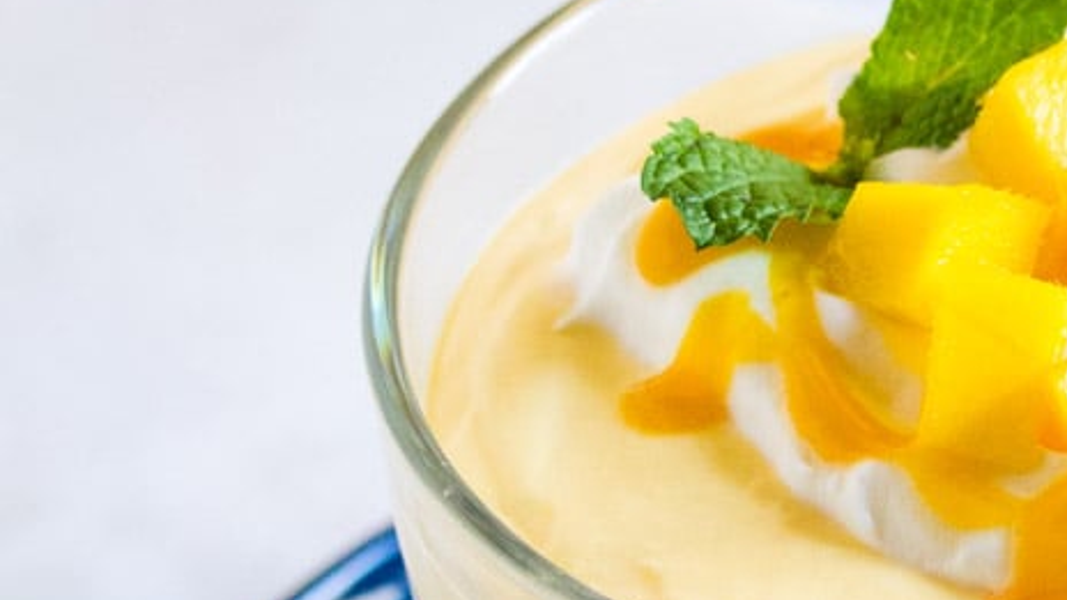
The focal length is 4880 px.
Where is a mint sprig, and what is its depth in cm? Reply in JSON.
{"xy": [900, 77], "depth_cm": 34.1}
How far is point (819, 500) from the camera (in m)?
0.318
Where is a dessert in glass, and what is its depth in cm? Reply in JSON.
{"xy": [1063, 555], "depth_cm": 30.9}
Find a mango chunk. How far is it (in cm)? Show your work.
Position in the image: (925, 242)
Endpoints: (826, 265), (1045, 214)
Size in the image = sqrt((1045 - 826)^2 + (265 - 214)^2) = 225 px
True size ≈ 1.5 cm
Distance = focal length * true size / size in the image = 4880 * 1.5 / 225 = 32.5 cm
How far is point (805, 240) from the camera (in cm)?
33.2
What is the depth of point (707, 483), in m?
0.322
